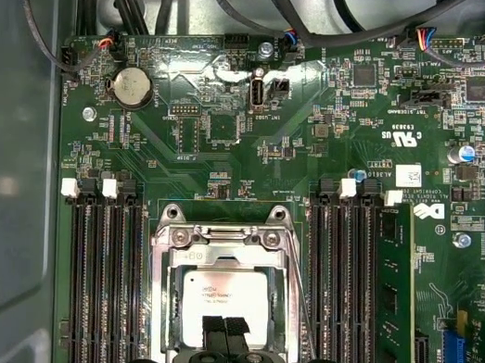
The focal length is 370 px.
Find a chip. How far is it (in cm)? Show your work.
Position in the image: (478, 85)
Endpoints: (478, 77), (478, 101)
Size in the image = 101 - 77 = 24 px
True size ≈ 1.3 cm
Distance from the camera = focal length · true size / size in the image = 370 · 1.3 / 24 = 20.0 cm
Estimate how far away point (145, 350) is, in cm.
19.0
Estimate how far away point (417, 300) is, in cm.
18.6
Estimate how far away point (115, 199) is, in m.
0.186
